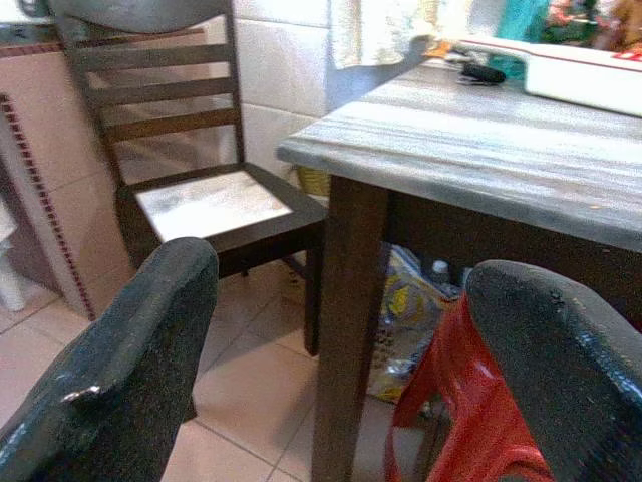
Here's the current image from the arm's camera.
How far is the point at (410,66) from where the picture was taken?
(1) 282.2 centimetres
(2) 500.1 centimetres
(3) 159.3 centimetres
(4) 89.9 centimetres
4
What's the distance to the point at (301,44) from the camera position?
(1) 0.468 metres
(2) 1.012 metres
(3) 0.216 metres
2
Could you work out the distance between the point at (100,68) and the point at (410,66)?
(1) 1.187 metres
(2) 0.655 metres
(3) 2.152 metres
2
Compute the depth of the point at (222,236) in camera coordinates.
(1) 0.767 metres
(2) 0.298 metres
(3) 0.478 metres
1
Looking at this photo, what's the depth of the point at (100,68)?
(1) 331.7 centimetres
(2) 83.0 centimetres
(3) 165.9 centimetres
2
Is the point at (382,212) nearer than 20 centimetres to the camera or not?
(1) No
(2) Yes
1
